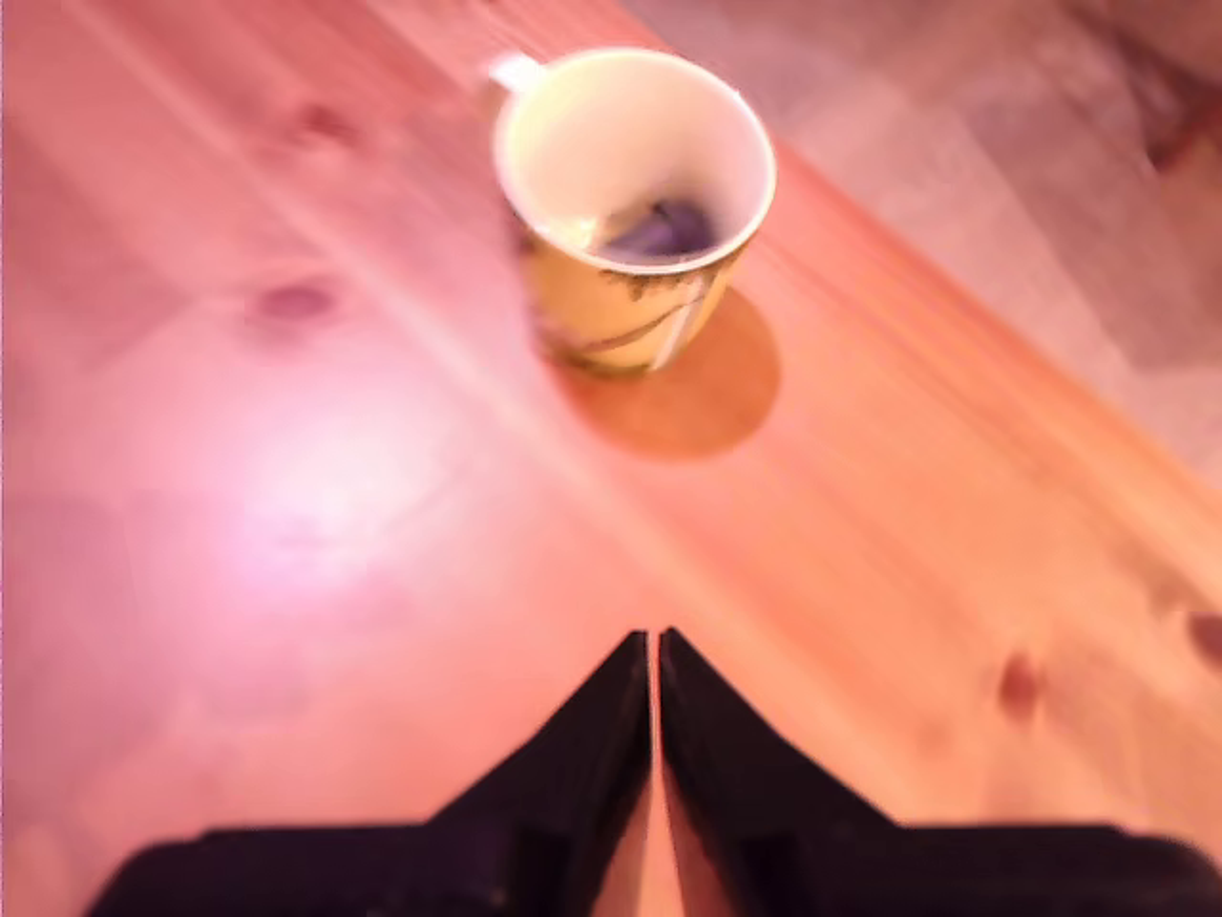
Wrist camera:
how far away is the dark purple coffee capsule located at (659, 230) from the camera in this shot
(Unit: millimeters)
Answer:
333
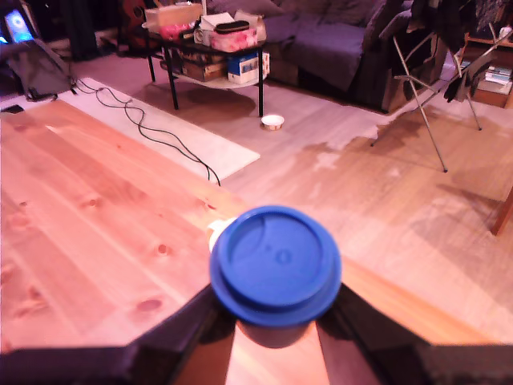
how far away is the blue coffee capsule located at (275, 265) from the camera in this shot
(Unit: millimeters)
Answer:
92
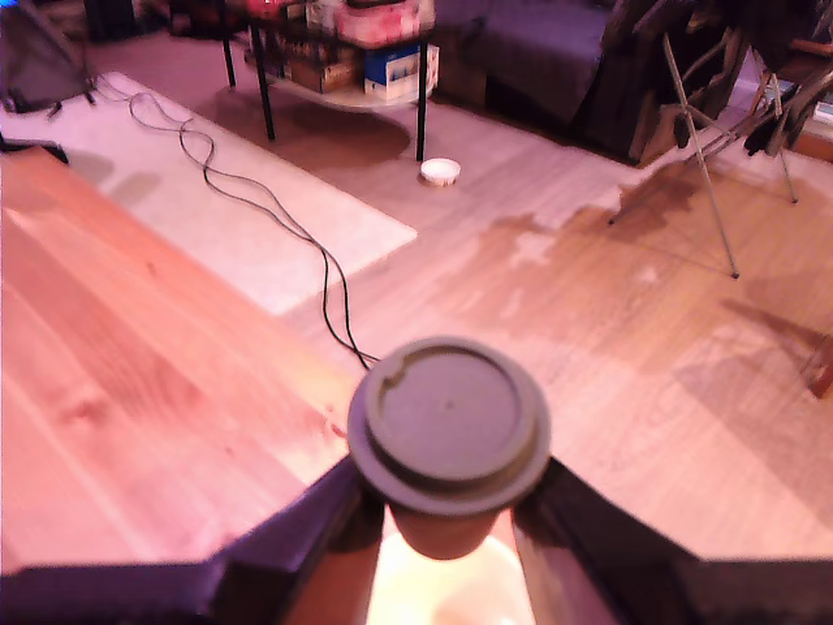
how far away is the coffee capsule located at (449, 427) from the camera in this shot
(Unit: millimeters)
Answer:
98
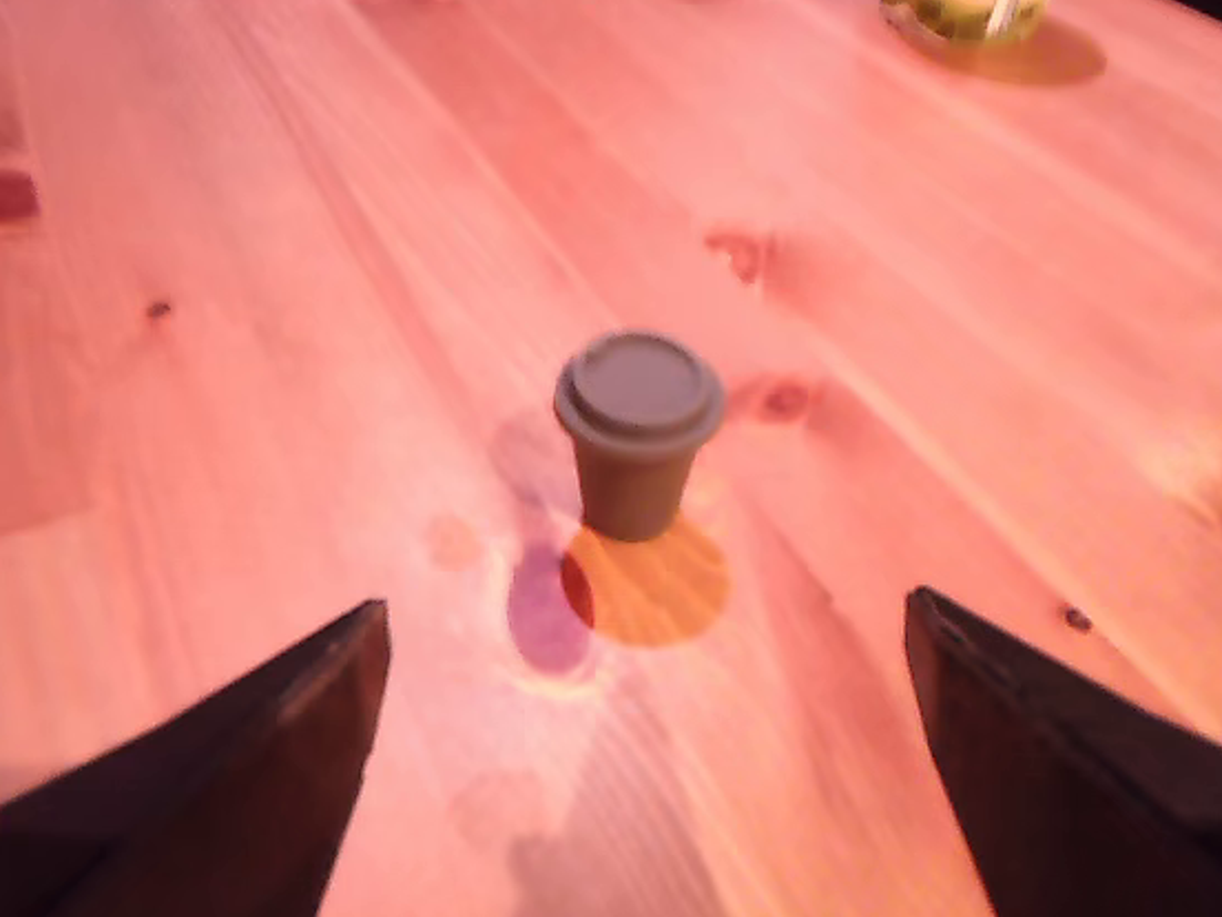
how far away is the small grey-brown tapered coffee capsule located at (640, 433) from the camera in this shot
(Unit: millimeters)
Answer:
199
